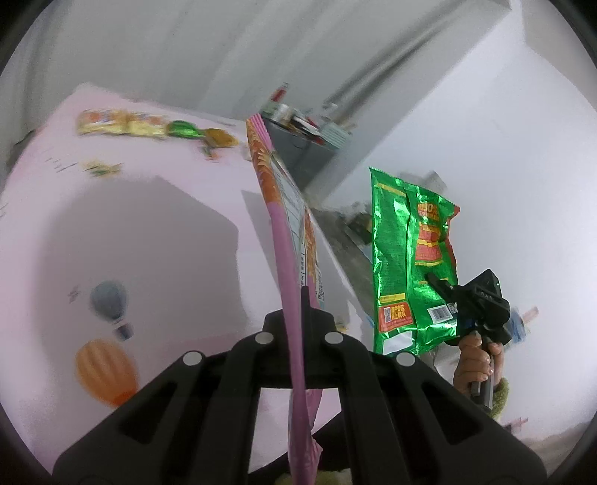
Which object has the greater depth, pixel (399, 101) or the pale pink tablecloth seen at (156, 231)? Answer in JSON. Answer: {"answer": "pixel (399, 101)"}
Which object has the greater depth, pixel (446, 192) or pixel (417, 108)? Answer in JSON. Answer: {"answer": "pixel (446, 192)"}
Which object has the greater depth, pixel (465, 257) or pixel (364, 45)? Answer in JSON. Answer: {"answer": "pixel (465, 257)"}
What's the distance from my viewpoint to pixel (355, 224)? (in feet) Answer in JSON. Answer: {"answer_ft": 5.2}
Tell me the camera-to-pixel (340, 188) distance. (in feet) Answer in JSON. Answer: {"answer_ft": 5.3}
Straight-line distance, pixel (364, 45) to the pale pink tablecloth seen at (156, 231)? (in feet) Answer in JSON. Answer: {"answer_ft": 5.2}
